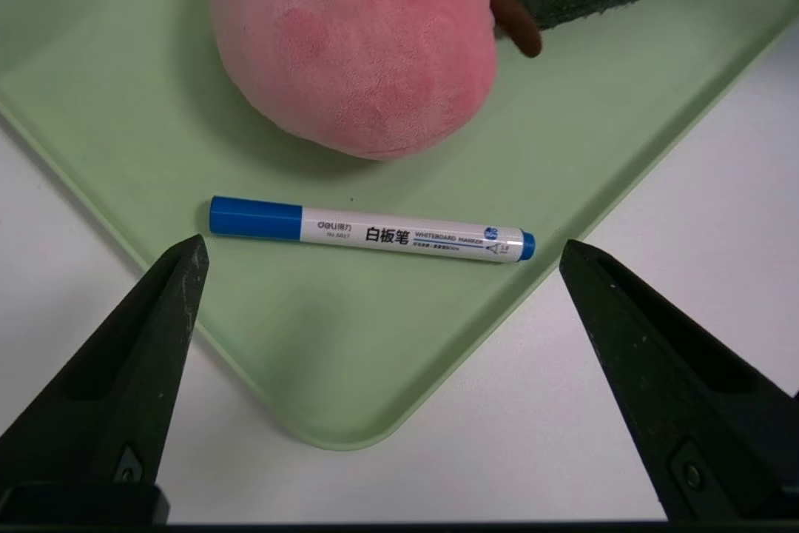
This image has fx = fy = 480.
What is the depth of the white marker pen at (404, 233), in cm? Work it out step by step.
Physical size ~ 14.3 cm
Endpoints: (209, 214), (534, 246)
Size in pixels = sqrt((534 - 209)**2 + (246 - 214)**2) = 327 px
Distance = focal length * physical size / size in pixels = 480 * 14.3 / 327 = 21.0 cm
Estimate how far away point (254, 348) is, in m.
0.208
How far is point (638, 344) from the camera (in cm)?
9.0
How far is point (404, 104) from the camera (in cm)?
16.3
